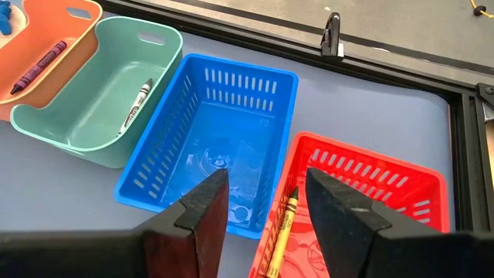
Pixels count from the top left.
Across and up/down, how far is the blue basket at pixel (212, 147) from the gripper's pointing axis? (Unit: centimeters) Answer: 4.5 to the left and 4.3 down
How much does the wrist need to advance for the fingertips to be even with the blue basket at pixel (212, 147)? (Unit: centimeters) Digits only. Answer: 14.2
